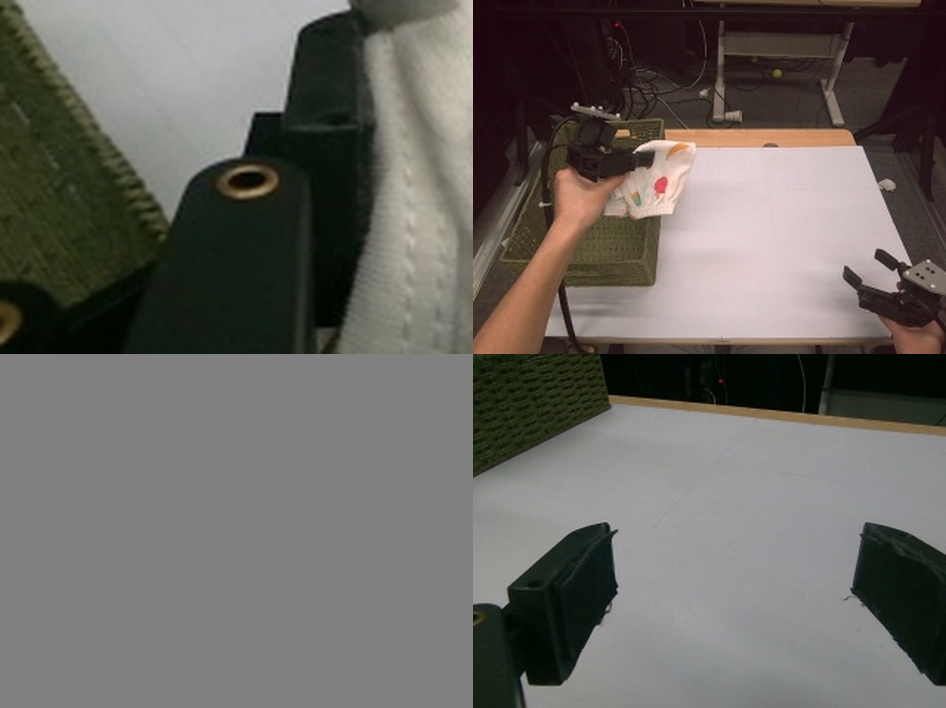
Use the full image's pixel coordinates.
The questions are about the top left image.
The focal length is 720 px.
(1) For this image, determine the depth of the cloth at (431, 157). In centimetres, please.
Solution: 8.8 centimetres
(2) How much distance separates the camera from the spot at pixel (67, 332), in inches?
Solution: 2.7 inches
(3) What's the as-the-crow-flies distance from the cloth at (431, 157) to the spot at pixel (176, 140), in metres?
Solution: 0.287 metres
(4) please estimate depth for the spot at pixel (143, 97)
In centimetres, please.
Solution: 38.0 centimetres
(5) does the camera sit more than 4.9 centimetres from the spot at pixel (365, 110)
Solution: Yes
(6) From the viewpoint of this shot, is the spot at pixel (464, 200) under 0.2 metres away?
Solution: Yes
